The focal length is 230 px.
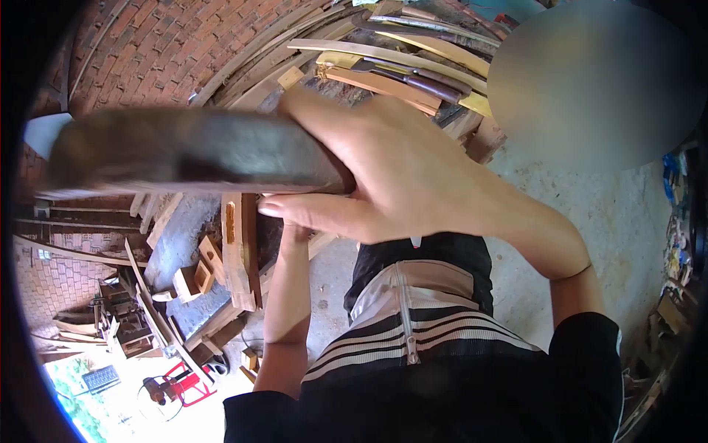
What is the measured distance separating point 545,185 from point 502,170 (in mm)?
309

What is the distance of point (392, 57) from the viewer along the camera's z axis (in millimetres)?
445

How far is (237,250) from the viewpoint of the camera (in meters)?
0.499

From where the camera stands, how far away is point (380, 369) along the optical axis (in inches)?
7.33

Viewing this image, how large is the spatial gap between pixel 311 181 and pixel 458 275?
359 millimetres

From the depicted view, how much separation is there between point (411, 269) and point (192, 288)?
65.1 centimetres

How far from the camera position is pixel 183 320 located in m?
0.624

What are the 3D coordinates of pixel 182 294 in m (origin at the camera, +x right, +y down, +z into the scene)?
(-0.570, 0.226, 0.535)

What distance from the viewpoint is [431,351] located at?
0.182 meters

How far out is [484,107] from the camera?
0.429 m

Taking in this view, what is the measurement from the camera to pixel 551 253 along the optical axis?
0.152 m

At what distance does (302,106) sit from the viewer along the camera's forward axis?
0.318 feet

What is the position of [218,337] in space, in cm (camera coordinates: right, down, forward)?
(-83.8, 67.0, 102.2)

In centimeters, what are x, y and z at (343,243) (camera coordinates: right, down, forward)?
(-9.0, 10.2, 118.1)

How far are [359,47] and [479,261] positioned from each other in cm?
61.8

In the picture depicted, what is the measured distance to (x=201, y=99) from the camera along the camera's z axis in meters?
0.939
